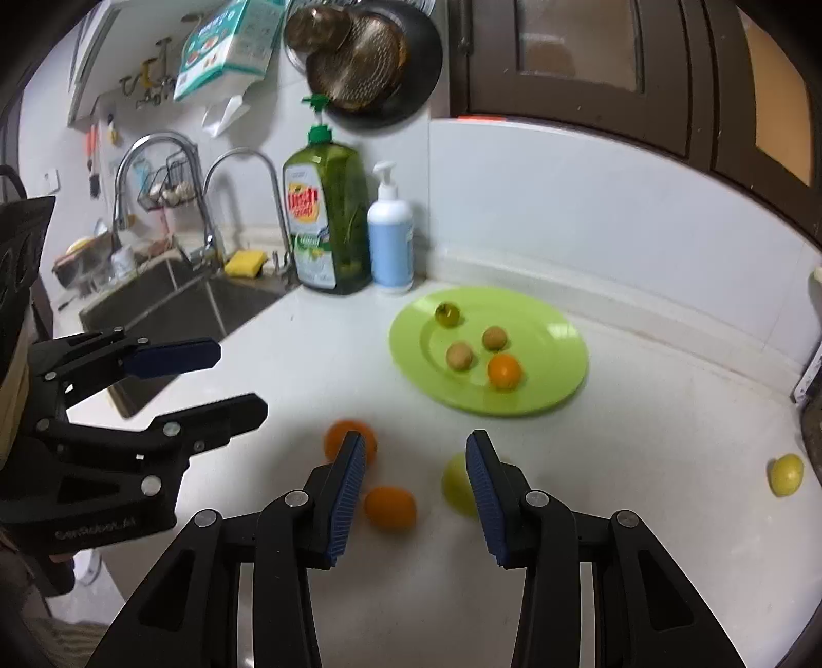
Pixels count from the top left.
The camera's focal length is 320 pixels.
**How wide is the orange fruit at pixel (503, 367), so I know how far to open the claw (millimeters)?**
33 mm

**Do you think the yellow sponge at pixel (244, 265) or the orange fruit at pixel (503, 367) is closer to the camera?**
The orange fruit, by the look of it.

